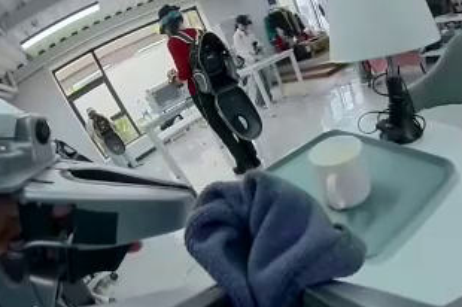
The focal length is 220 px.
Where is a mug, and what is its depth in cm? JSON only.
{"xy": [339, 163], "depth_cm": 29.8}
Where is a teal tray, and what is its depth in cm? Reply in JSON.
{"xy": [412, 181], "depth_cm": 33.4}
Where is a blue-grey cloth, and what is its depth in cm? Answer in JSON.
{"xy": [266, 242], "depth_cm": 9.4}
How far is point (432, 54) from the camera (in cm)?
239.0
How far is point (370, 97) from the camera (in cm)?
239.7
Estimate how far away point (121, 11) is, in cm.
334.1
